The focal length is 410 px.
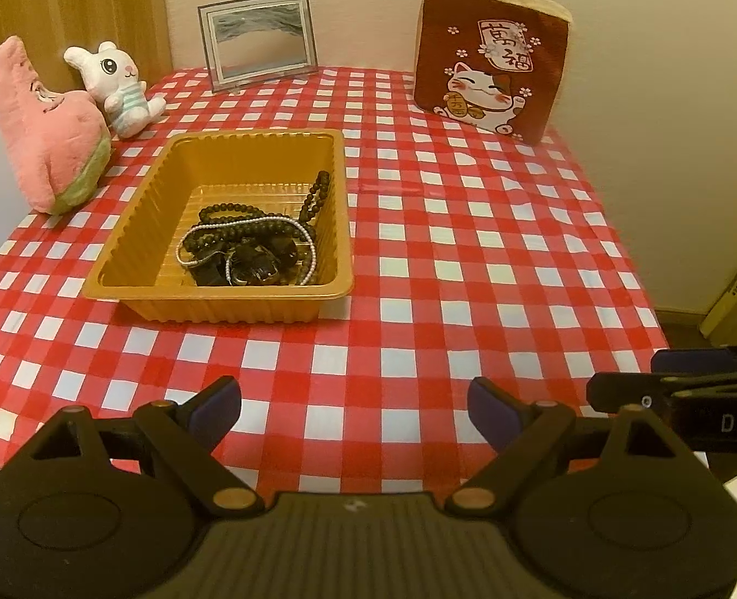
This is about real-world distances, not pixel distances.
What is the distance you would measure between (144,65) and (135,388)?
72.1cm

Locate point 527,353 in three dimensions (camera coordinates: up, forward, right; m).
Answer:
(-0.048, 0.338, 0.140)

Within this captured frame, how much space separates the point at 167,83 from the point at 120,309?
62.9 cm

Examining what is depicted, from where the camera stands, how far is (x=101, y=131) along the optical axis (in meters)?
0.41

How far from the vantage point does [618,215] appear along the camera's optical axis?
1014mm

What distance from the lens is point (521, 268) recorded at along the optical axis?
0.41 meters

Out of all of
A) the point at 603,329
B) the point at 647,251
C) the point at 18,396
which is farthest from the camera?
the point at 647,251

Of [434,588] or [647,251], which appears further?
[647,251]

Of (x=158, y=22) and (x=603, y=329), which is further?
(x=158, y=22)

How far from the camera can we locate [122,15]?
0.52m

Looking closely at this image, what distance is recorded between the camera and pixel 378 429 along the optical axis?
285 mm

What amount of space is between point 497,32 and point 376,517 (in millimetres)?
651

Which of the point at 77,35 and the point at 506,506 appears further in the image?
the point at 77,35

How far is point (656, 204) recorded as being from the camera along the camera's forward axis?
968mm

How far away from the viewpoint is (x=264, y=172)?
0.47m

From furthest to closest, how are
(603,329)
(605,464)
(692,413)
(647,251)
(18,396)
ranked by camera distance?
(647,251), (603,329), (18,396), (692,413), (605,464)

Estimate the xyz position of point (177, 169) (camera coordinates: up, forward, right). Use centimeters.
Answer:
(15.3, 42.8, -22.6)

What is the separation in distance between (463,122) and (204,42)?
0.49 m

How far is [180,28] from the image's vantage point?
0.70 m

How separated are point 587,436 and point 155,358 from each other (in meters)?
0.32

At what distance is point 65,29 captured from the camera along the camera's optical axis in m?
0.39

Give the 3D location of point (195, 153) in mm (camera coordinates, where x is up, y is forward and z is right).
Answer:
(177, 444, -212)

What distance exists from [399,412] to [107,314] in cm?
27.8
